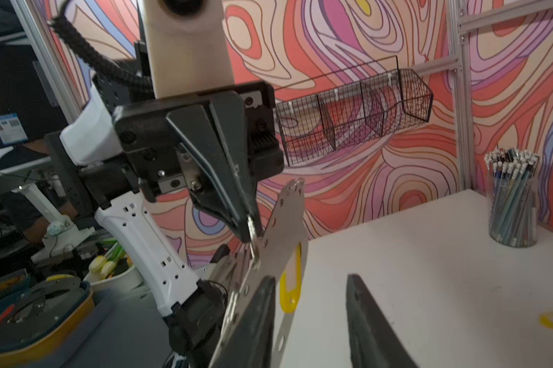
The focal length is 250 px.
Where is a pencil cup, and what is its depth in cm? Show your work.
Location: (513, 210)
Opposite edges: (512, 148), (512, 246)
Span in the image = 246 - 148 = 98 px
Physical span ~ 20.0 cm
Distance from the camera = focal length * physical span / span in the image = 250 * 20.0 / 98 = 51.0 cm
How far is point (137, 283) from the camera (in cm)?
70.3
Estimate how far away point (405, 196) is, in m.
0.80
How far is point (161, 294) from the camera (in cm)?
39.5
